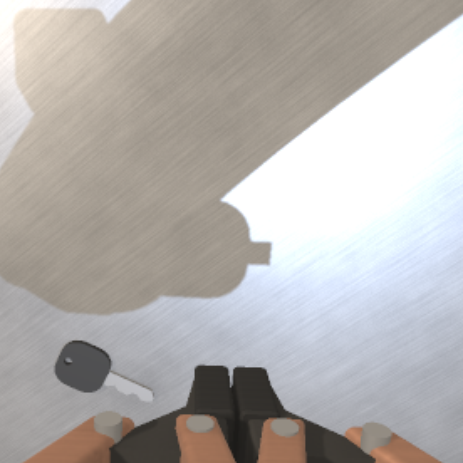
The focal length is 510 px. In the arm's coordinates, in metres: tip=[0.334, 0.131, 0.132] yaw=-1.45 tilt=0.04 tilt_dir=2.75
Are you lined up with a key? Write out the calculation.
Key: at (94, 371)
Spot straight below the gripper: (216, 249)
Gap right in the image: about -0.057 m
Gap up in the image: about -0.066 m
Image right, in the arm's axes = (cos(yaw), sin(yaw)) = (cos(-1.45), sin(-1.45)) = (0.121, -0.993)
Image up, in the arm's axes = (-sin(yaw), cos(yaw)) = (0.993, 0.121)
Move = gap right * image right + gap up * image up = -0.057 * (0.121, -0.993) + (-0.066) * (0.993, 0.121) = (-0.072, 0.049) m
Target = tip + move = (0.334, 0.131) + (-0.072, 0.049) = (0.262, 0.180) m
Length of the move = sqrt((-0.072)^2 + 0.049^2) = 0.087 m
Lined up (within 0.02 m)? 0.087 >= 0.02, so no
